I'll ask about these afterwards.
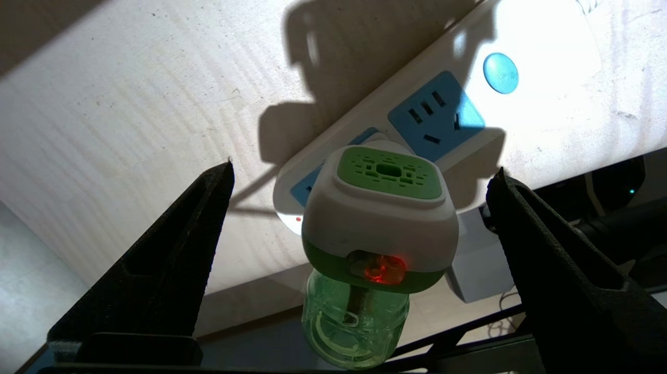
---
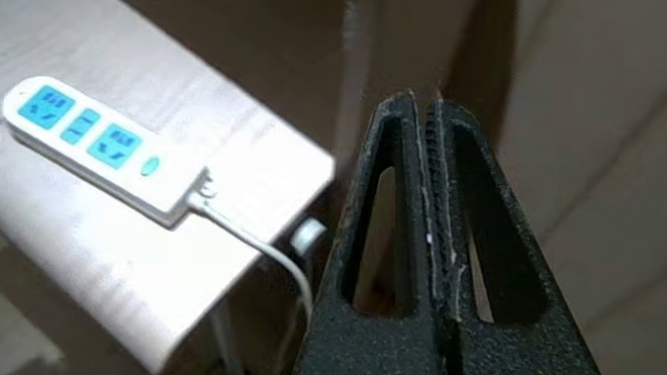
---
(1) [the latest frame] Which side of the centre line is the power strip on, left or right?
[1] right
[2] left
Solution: 2
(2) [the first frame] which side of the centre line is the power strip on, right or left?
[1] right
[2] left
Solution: 1
